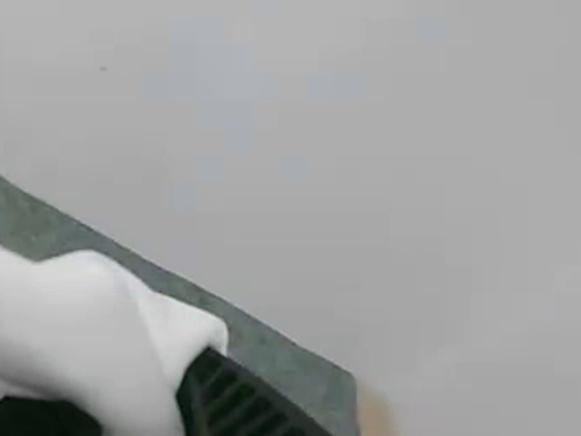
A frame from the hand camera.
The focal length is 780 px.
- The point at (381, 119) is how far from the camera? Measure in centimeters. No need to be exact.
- about 59 centimeters
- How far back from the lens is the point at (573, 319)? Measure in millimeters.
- about 686 millimeters
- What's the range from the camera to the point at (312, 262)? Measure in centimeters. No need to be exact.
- about 69 centimeters
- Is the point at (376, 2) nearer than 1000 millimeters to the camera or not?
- yes
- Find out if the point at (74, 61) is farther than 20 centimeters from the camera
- yes
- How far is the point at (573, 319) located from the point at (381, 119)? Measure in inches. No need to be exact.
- about 10 inches
